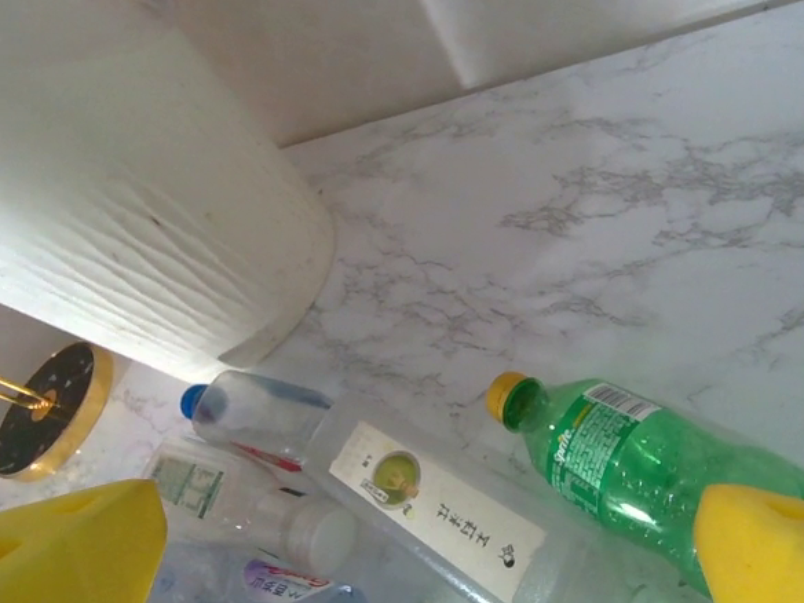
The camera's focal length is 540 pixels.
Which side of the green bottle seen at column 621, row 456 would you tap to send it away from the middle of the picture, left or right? Left
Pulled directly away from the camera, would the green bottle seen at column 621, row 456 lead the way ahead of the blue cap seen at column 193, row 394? No
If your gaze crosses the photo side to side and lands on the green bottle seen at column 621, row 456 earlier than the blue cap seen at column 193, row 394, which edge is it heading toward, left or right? Left
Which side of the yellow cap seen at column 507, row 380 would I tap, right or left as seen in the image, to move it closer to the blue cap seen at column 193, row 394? Right
